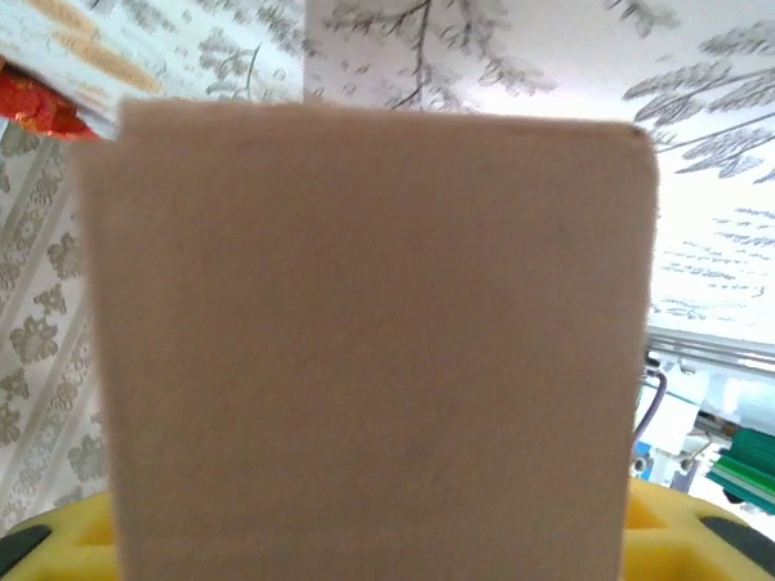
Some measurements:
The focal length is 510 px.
The wooden block @ (372, 317) closer than 1 in to the fingertips? Answer yes or no.
No.
